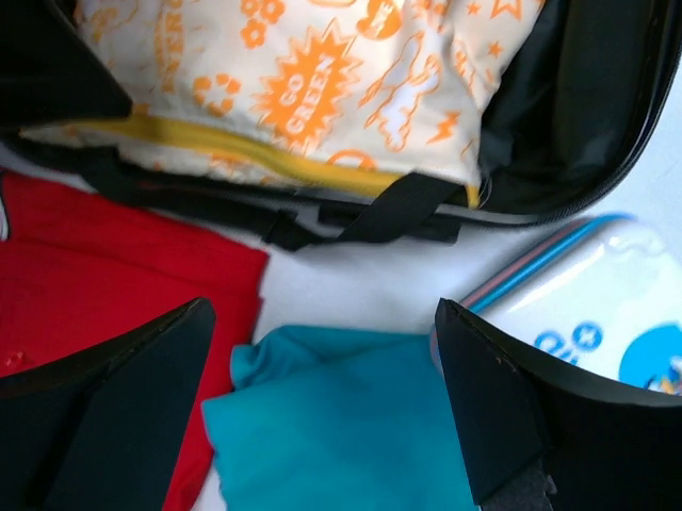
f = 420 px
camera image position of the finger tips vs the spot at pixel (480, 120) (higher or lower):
Lower.
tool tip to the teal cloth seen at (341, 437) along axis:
0.013 m.
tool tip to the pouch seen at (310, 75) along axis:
0.153 m.
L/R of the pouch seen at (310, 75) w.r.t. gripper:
Left.
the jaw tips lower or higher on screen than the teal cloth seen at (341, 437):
Higher.
